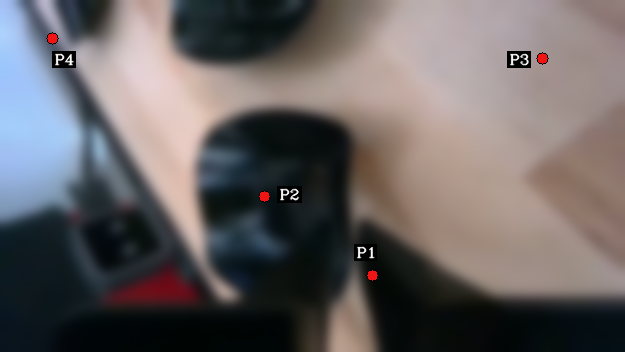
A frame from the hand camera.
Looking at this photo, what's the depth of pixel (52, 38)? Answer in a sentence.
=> Its depth is about 0.30 m.
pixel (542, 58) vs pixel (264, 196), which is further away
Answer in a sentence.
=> Pixel (264, 196) is deeper.
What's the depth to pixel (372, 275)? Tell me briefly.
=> Looks like 0.08 m.
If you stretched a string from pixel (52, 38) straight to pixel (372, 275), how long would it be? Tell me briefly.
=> Roughly 0.38 m in a straight line.
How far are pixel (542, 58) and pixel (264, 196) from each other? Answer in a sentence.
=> I get 0.10 m.
